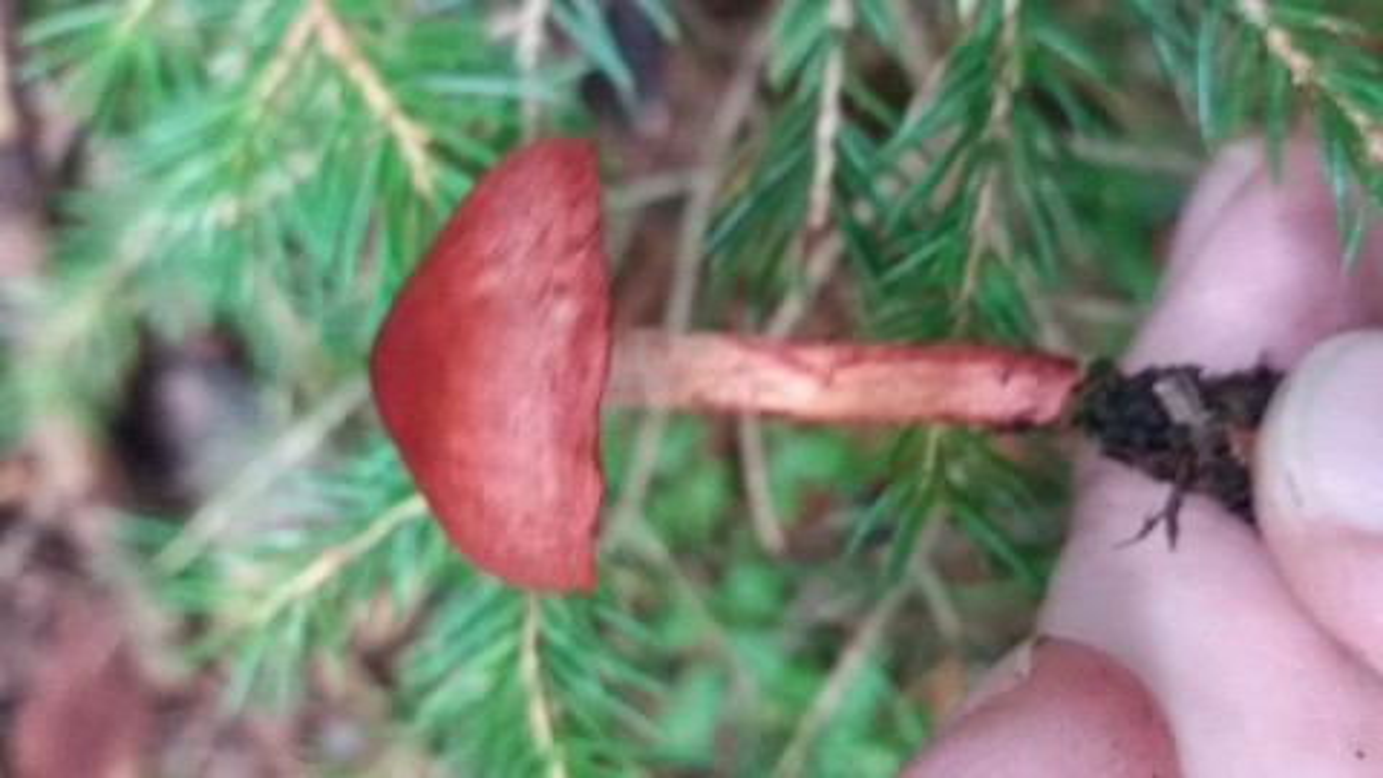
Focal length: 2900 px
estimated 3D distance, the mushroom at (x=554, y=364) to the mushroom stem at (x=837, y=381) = 32 mm.
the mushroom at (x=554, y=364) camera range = 218 mm.
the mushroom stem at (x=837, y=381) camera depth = 241 mm.
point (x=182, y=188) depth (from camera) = 266 mm.
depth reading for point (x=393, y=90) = 250 mm.
